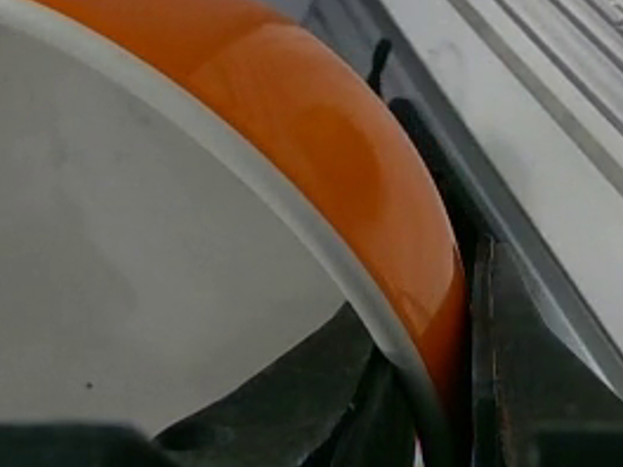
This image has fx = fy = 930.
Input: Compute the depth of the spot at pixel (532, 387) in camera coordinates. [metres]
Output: ~0.085 m.
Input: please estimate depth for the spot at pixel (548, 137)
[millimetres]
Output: ~518 mm.
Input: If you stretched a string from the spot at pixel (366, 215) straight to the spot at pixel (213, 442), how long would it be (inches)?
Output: ~1.3 in.
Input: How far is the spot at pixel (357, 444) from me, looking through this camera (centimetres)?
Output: ~7.3 cm.
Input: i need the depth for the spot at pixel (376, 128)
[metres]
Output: ~0.111 m.
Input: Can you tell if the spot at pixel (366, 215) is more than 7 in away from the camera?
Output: No.
